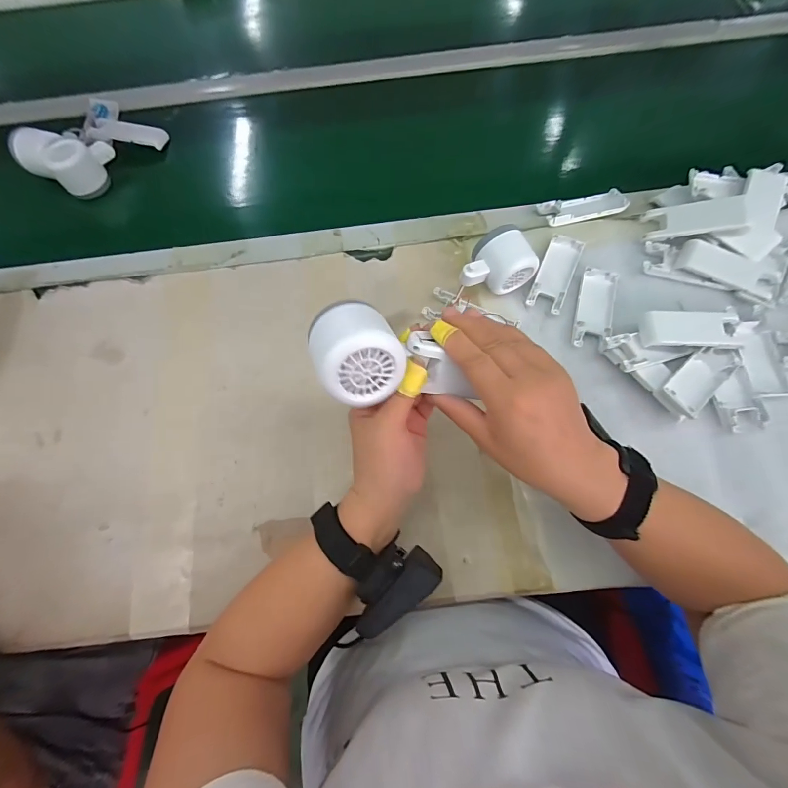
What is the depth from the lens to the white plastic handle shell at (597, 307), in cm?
43.3
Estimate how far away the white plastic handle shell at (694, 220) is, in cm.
44.5
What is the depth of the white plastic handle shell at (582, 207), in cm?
48.4
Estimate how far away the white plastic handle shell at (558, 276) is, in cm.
45.2
